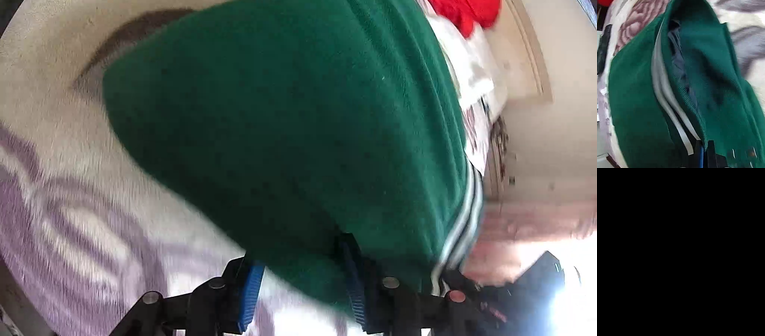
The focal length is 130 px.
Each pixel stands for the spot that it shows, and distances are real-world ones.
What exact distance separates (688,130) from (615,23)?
841 millimetres

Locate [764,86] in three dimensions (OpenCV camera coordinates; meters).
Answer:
(0.137, 0.000, 0.191)

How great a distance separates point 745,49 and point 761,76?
5.7cm

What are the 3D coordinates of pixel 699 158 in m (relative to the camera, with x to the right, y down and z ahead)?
(0.012, 0.051, 0.082)

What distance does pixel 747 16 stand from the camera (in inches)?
8.51

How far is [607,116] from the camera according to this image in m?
0.705

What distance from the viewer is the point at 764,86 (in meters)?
0.191

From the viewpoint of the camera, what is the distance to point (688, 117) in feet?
0.387

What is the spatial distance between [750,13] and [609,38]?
2.672 ft

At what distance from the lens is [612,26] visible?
2.400 ft

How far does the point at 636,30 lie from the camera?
47.8 centimetres

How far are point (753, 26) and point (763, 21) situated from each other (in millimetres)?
22

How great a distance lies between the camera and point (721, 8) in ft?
0.831

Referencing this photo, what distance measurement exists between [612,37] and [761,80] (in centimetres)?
80.5

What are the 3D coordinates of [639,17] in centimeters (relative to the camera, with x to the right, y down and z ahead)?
(-17.8, -27.7, 48.1)

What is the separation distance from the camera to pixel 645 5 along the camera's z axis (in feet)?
1.517

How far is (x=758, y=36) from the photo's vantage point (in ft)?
0.660
